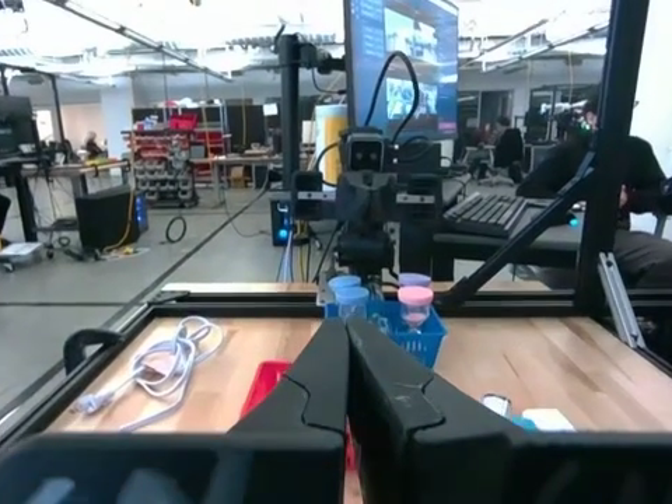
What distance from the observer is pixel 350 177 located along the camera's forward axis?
55.5 cm

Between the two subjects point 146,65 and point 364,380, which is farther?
point 146,65

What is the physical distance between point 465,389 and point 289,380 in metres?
0.52

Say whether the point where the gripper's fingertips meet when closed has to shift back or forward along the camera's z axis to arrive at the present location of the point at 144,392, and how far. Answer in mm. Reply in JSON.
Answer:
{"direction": "forward", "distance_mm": 415}

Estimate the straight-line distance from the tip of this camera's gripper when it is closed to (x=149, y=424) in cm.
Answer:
44.4

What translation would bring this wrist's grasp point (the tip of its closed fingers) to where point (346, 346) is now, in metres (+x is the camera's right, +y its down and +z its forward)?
(0.000, -0.002, -0.023)

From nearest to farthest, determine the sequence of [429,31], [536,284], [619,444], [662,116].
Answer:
[619,444] → [536,284] → [429,31] → [662,116]

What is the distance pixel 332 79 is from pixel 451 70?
18.76 inches

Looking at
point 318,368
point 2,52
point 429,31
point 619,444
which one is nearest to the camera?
point 619,444

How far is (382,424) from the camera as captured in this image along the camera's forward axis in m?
0.07

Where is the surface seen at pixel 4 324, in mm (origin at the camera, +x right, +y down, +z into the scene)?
(-2033, 442, 2616)

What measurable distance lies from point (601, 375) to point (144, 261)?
3.84 meters

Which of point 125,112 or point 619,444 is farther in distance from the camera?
point 125,112

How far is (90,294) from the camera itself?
309.9 centimetres

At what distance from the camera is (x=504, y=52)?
15.281 feet

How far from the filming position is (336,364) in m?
0.08

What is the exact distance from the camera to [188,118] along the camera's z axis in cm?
490.5

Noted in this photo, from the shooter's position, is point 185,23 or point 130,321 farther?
point 185,23

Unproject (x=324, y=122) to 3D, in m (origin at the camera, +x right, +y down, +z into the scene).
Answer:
(-0.031, -0.311, 1.095)

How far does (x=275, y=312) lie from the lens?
0.75m

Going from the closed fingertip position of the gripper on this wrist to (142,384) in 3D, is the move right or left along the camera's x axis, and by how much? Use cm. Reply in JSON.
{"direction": "left", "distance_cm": 23.9}

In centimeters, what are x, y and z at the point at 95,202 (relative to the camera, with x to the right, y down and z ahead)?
(-214.4, -44.4, 389.0)

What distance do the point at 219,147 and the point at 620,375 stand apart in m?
4.96

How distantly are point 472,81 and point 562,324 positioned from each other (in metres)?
4.54

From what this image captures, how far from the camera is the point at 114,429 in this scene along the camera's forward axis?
463 millimetres

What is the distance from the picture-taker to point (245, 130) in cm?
500.9

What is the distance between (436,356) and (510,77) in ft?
15.87
